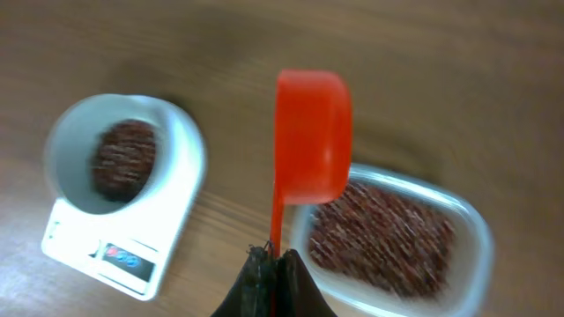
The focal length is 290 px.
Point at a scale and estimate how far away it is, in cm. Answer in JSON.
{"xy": [112, 239], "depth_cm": 33.1}
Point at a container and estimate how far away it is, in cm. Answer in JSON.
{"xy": [456, 303], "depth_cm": 24.0}
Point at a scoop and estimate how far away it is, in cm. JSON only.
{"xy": [312, 117], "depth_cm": 9.3}
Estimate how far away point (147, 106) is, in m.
0.324
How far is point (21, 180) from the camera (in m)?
0.379
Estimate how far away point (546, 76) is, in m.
0.325
